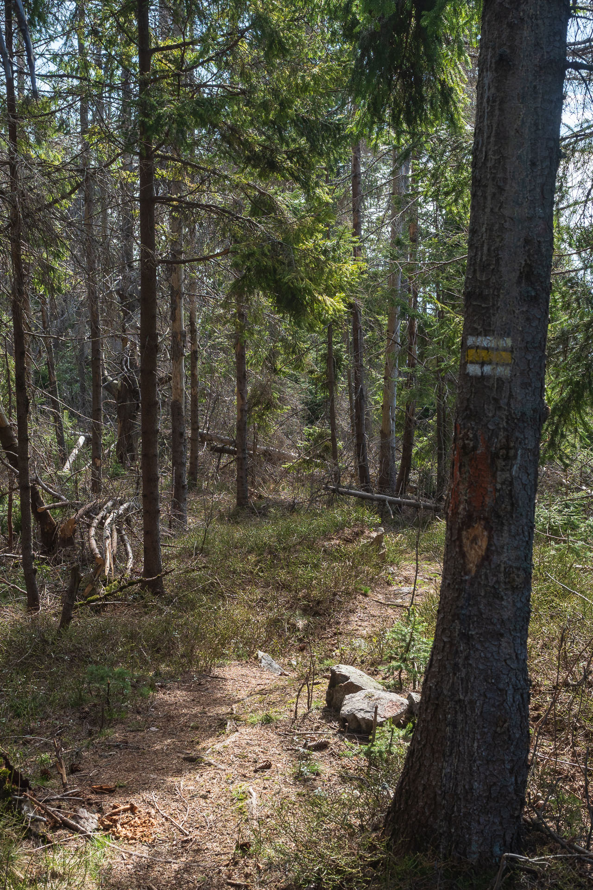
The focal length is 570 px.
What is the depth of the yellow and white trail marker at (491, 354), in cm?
269.7
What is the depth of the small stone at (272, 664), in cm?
631.2
